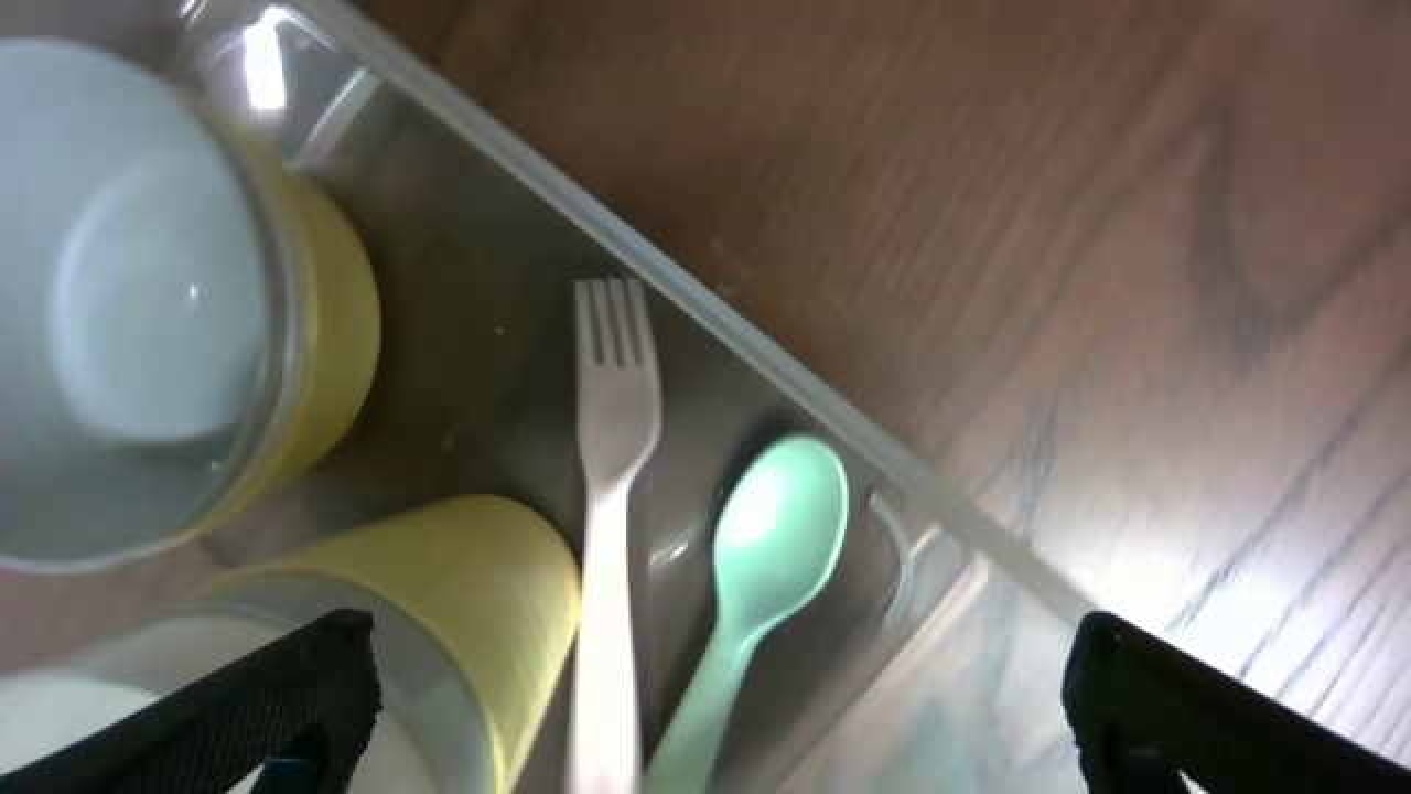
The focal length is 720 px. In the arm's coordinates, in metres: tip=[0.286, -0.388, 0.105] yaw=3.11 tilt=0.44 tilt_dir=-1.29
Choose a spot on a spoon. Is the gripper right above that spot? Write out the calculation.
Spoon: pixel (781, 528)
Going straight down, the gripper lands at: (761, 506)
Error right in the image ~ 0.006 m
Error up in the image ~ -0.006 m
Image right, in the arm's axes = (cos(yaw), sin(yaw)) = (cos(3.11), sin(3.11)) = (-1.000, 0.032)
Image up, in the arm's axes = (-sin(yaw), cos(yaw)) = (-0.032, -1.000)
Move = error right * image right + error up * image up = 0.006 * (-1.000, 0.032) + (-0.006) * (-0.032, -1.000) = (-0.006, 0.006) m
New position = tip + move = (0.286, -0.388) + (-0.006, 0.006) = (0.280, -0.382) m
Distance to move = sqrt((-0.006)**2 + 0.006**2) = 0.008 m
Lined up (within 0.02 m)? 0.008 < 0.02, so yes
